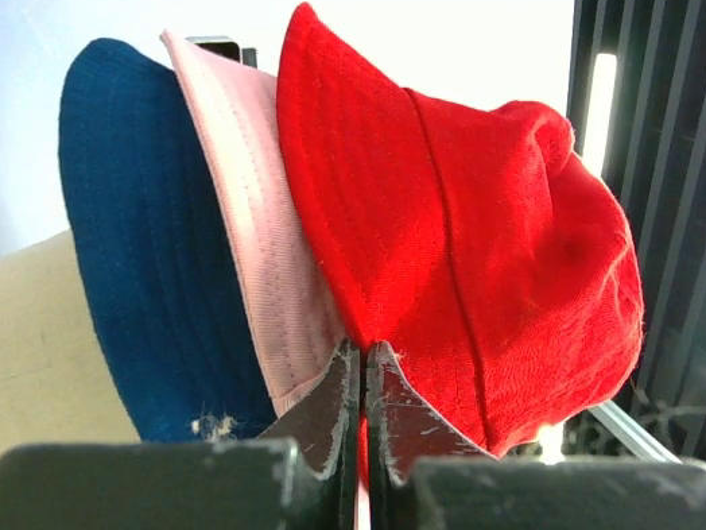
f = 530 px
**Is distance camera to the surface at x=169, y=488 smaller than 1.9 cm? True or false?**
False.

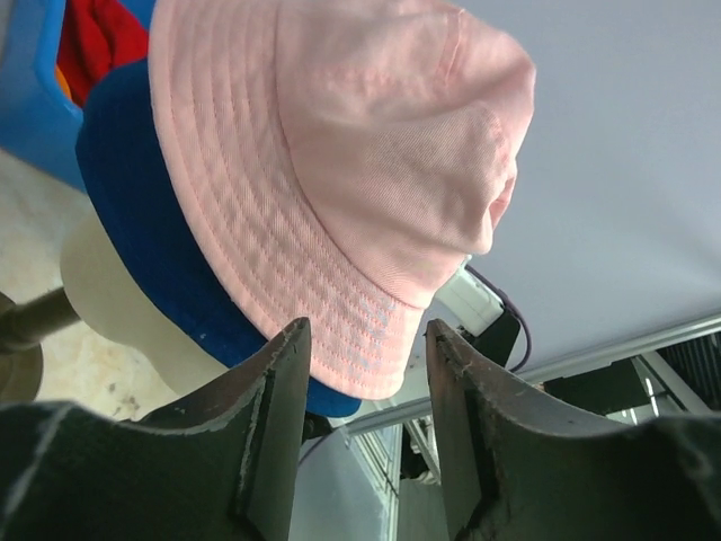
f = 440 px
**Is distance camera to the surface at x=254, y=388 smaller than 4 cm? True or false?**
False.

